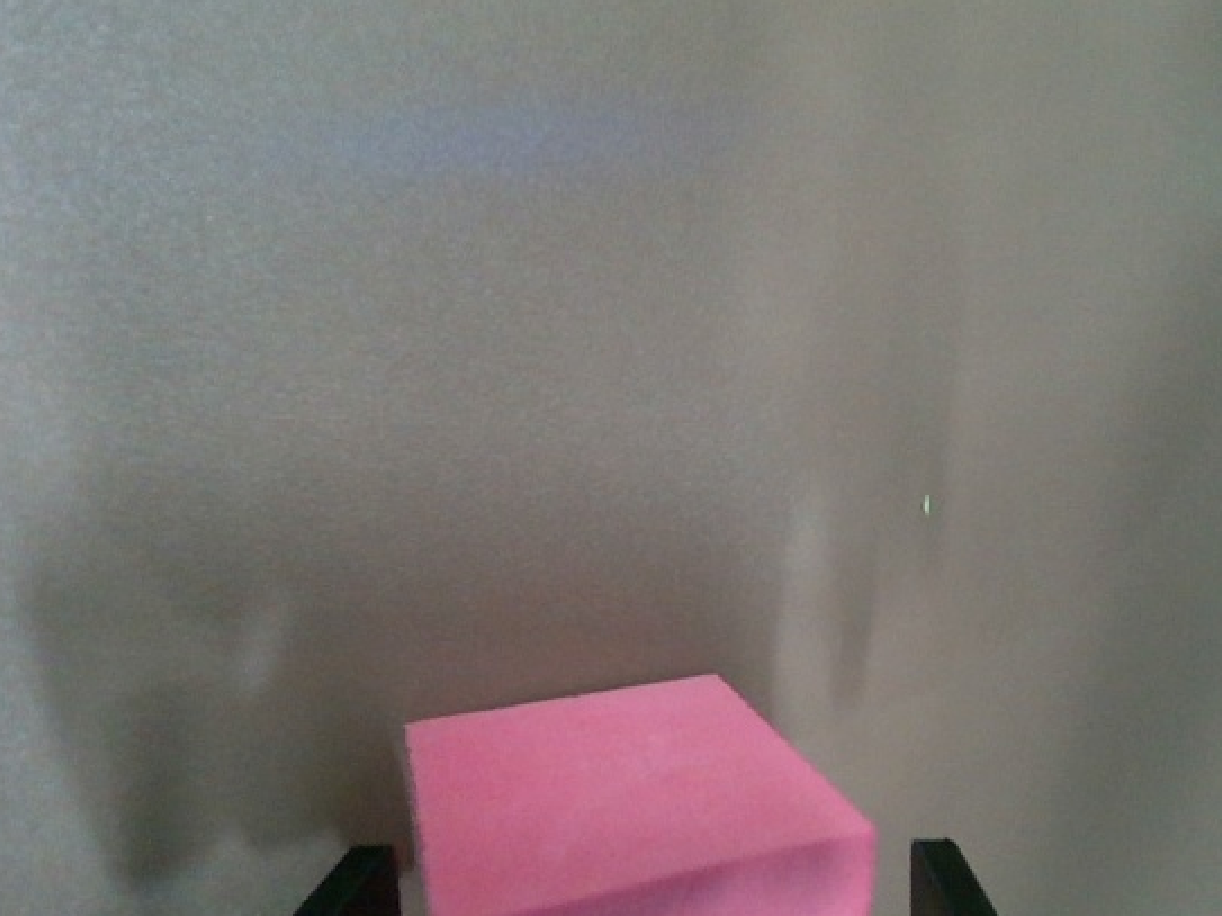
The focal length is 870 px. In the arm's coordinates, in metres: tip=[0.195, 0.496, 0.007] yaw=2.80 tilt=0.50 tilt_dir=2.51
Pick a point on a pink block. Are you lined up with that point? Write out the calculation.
Pink block: pixel (651, 881)
Going straight down, the gripper lands at: (656, 851)
Offset right in the image ~ -0.021 m
Offset up in the image ~ 0.030 m (as if seen from straight overhead; perspective puts the point's pixel below the landing spot)
Image right, in the arm's axes = (cos(yaw), sin(yaw)) = (cos(2.80), sin(2.80)) = (-0.942, 0.335)
Image up, in the arm's axes = (-sin(yaw), cos(yaw)) = (-0.335, -0.942)
Move = offset right * image right + offset up * image up = -0.021 * (-0.942, 0.335) + 0.030 * (-0.335, -0.942) = (0.010, -0.035) m
New position = tip + move = (0.195, 0.496) + (0.010, -0.035) = (0.205, 0.461) m
Length of the move = sqrt(0.010**2 + (-0.035)**2) = 0.036 m
Lined up (within 0.02 m)? 0.036 >= 0.02, so no
